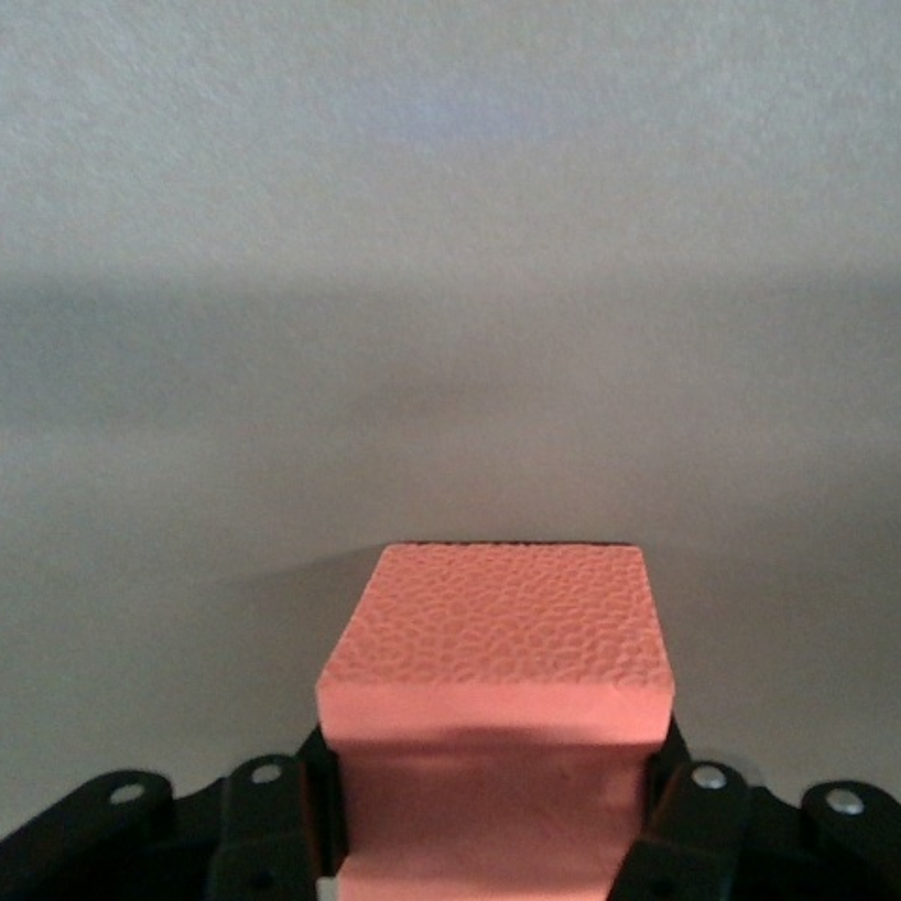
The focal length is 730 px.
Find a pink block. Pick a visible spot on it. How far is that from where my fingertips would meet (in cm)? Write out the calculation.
Where the fingertips would meet: pixel (506, 733), depth ≈ 16.4 cm
Pink block: pixel (498, 689), depth ≈ 11.7 cm
Ahead = object depth - fingertip depth = 11.7 - 16.4 = -4.7 cm
Right of the fingertips ≈ 0.2 cm
Down from the fingertips ≈ -2.5 cm
Straight-line distance = sqrt(ahead^2 + right^2 + down^2) = sqrt((-4.7)^2 + 0.2^2 + (-2.5)^2) = 5.3 cm
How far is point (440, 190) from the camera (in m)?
0.14
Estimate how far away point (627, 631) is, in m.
0.13
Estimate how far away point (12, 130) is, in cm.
13.9
